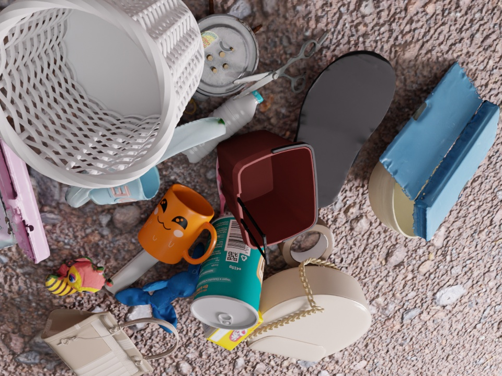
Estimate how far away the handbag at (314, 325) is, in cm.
85.7
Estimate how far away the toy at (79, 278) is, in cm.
76.3
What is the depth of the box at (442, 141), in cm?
72.0
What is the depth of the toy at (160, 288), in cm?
79.7
